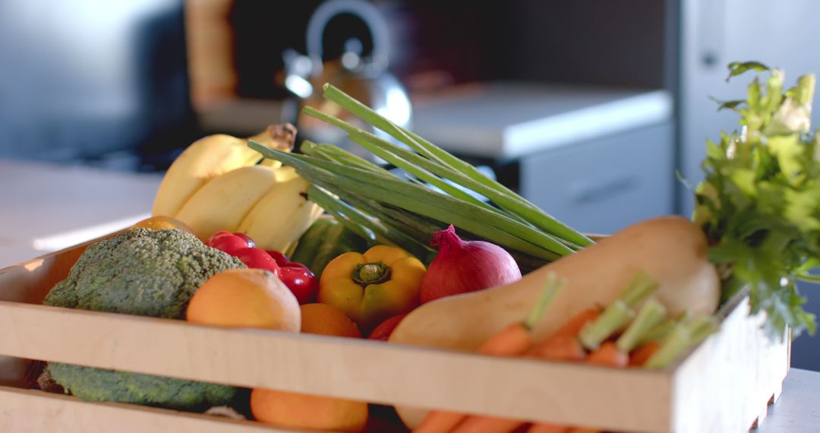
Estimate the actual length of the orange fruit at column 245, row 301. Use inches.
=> Probably 2.8 inches.
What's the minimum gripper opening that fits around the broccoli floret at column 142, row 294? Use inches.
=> The broccoli floret at column 142, row 294: about 4.8 inches.
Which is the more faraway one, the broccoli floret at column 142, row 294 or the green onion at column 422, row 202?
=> The green onion.
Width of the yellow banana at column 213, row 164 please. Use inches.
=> About 1.4 inches across.
